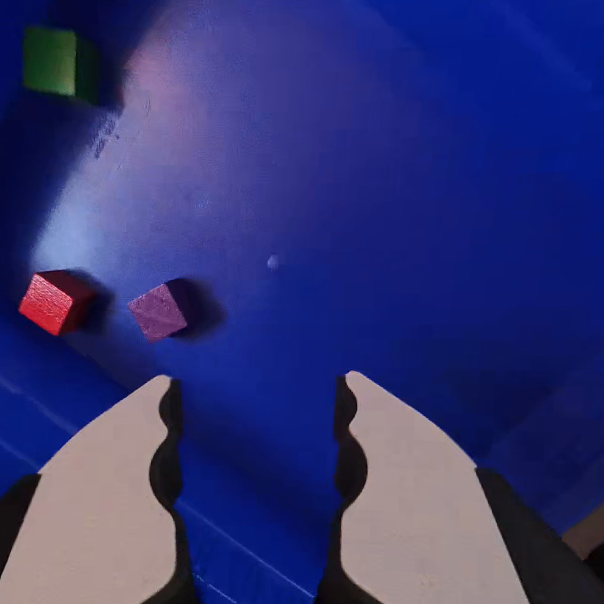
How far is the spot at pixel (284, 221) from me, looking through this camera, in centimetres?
22.0 cm
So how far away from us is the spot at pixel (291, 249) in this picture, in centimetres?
22.1 cm
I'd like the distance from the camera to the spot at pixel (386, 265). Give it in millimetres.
219 mm
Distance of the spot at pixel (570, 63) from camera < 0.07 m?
no
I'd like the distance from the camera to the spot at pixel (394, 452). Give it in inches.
3.7 in
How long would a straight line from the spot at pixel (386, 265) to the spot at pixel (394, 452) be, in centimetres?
13.3 cm
